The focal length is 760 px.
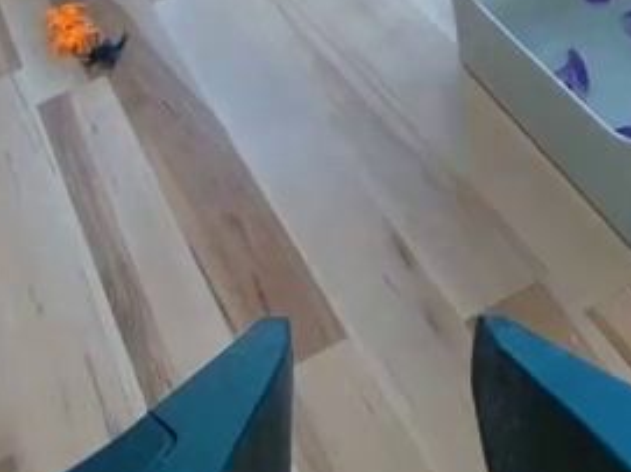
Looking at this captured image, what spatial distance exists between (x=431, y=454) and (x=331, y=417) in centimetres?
4.2

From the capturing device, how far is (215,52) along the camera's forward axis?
1.453 feet

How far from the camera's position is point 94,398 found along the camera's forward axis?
32.3cm

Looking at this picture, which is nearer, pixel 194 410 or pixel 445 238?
pixel 194 410

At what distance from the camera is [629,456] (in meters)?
0.066

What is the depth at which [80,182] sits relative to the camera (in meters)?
0.399

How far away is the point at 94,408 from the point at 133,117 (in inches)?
6.76

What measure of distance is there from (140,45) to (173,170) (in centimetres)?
11.0

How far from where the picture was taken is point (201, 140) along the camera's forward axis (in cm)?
40.2

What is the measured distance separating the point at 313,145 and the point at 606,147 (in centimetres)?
14.9

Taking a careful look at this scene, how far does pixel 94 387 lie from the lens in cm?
32.6

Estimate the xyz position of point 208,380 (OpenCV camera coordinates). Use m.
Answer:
(-0.012, 0.016, 0.083)

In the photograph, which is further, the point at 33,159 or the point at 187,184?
the point at 33,159

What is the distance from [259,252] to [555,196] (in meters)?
0.139

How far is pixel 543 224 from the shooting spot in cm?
33.8

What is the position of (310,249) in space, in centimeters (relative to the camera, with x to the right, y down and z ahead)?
(-0.2, 0.6, 35.0)

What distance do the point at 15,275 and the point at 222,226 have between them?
0.104 m

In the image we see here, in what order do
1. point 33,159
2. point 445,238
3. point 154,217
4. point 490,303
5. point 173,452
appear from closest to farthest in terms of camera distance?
point 173,452, point 490,303, point 445,238, point 154,217, point 33,159

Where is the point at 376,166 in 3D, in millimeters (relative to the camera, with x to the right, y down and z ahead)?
(30, -35, 373)

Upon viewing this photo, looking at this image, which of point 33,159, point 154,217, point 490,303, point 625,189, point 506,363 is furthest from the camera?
point 33,159

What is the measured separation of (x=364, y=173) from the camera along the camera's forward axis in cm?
37.1

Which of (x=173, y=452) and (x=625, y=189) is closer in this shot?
(x=173, y=452)

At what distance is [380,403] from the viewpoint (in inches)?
11.89
